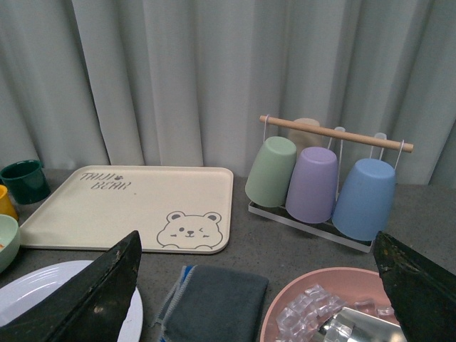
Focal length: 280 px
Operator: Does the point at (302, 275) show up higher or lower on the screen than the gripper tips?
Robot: lower
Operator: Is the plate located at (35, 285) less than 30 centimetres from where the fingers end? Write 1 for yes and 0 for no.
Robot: 0
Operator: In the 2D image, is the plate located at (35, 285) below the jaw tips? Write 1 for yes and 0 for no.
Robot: 1
